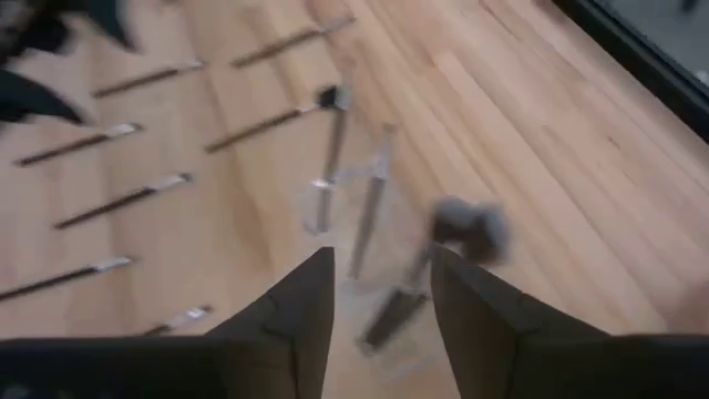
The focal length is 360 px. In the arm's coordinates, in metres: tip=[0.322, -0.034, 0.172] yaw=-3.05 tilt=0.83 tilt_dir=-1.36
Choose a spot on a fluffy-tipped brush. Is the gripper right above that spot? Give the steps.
Fluffy-tipped brush: at (460, 226)
Where the gripper would land: (398, 334)
Offset right in the picture ≈ 0.037 m
Offset up in the picture ≈ 0.040 m
Picture right, in the arm's axes = (cos(yaw), sin(yaw)) = (cos(-3.05), sin(-3.05)) = (-0.996, -0.091)
Picture up, in the arm's axes = (-sin(yaw), cos(yaw)) = (0.091, -0.996)
Move = offset right × picture right + offset up × picture up = 0.037 × (-0.996, -0.091) + 0.040 × (0.091, -0.996) = (-0.033, -0.043) m
New position = tip + move = (0.322, -0.034) + (-0.033, -0.043) = (0.289, -0.077) m
Distance to move = √((-0.033)² + (-0.043)²) = 0.054 m
Lined up (within 0.02 m)? 0.054 ≥ 0.02, so no
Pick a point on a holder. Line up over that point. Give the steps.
Holder: at (366, 211)
Where the gripper would land: (398, 334)
Offset right in the picture ≈ -0.023 m
Offset up in the picture ≈ 0.104 m
Picture right, in the arm's axes = (cos(yaw), sin(yaw)) = (cos(-3.05), sin(-3.05)) = (-0.996, -0.091)
Picture up, in the arm's axes = (-sin(yaw), cos(yaw)) = (0.091, -0.996)
Move = offset right × picture right + offset up × picture up = -0.023 × (-0.996, -0.091) + 0.104 × (0.091, -0.996) = (0.032, -0.101) m
New position = tip + move = (0.322, -0.034) + (0.032, -0.101) = (0.354, -0.135) m
Distance to move = √(0.032² + (-0.101)²) = 0.106 m
Lined up before the move (within 0.02 m)? 0.106 ≥ 0.02, so no
